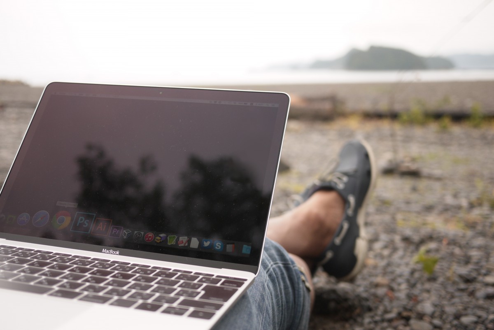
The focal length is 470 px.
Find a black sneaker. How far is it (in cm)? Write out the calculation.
Location: (355, 201)
Edges: (341, 280), (355, 140)
Size in the image = sqrt((355 - 341)**2 + (280 - 140)**2) = 141 px
Actual size ~ 27.0 cm
Distance = focal length * actual size / size in the image = 470 * 27.0 / 141 = 90.0 cm
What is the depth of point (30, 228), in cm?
58.9
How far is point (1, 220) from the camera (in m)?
0.597
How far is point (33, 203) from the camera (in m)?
0.594
